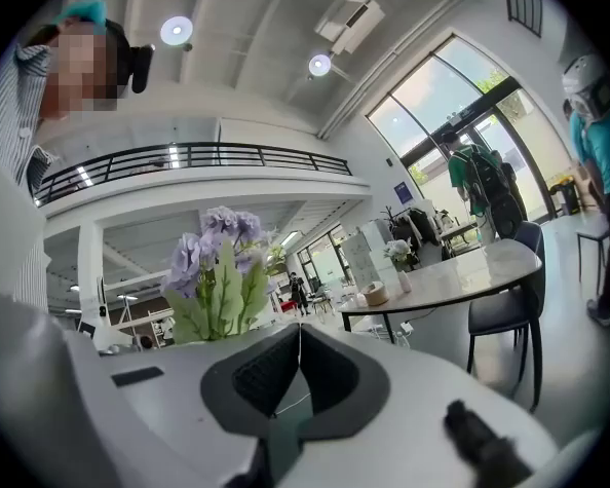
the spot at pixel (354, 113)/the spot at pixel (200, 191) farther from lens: The spot at pixel (354, 113)
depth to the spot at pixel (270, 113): 3.5 metres
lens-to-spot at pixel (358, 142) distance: 3.9 metres
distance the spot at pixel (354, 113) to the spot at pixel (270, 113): 2.5 metres
